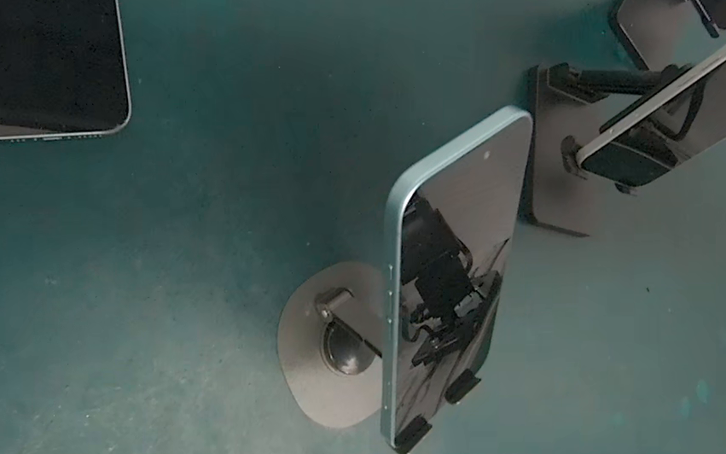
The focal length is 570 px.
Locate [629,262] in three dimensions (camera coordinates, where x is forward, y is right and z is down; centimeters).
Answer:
(47.2, 21.5, 2.6)

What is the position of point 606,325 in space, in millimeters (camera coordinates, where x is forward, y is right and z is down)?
(449, 186, 70)

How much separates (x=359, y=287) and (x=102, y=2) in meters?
0.195

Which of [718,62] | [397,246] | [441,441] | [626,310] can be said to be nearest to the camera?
[397,246]

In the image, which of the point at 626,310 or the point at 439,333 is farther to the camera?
the point at 626,310

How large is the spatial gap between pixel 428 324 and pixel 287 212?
123 millimetres

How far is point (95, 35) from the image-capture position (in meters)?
0.273

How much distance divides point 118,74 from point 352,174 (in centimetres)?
13.8

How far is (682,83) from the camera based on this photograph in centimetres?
32.6

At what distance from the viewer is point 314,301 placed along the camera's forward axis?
0.324 m

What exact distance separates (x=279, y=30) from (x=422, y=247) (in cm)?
18.7

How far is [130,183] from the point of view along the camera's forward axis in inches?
11.00

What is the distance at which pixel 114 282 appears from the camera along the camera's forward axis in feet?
0.894

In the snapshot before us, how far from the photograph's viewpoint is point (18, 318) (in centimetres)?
25.1

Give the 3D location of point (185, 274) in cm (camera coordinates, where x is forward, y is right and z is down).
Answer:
(29.0, -9.0, 2.2)

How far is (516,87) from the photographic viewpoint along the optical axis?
425 millimetres

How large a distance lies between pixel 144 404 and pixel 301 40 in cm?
20.3

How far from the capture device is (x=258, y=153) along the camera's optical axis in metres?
0.316

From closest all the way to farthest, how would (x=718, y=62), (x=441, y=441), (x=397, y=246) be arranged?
(x=397, y=246), (x=718, y=62), (x=441, y=441)

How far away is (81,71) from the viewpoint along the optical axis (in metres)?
0.268

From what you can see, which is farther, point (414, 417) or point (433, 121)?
point (433, 121)

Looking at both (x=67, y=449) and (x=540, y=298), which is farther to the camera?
(x=540, y=298)
